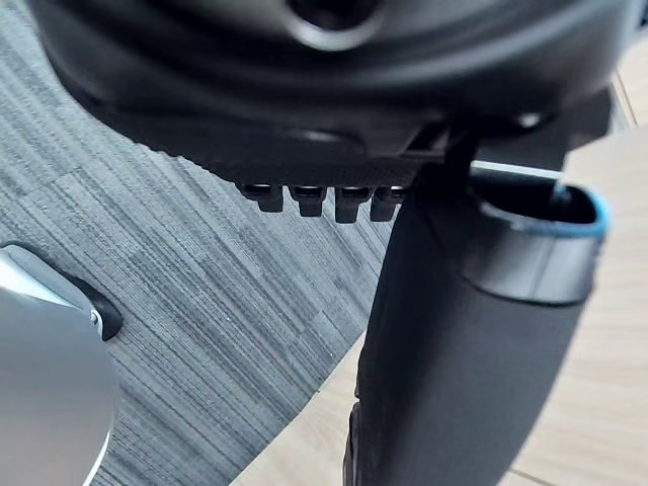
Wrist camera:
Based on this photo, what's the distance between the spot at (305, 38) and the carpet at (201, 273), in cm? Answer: About 59.2 cm
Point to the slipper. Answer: Not in frame
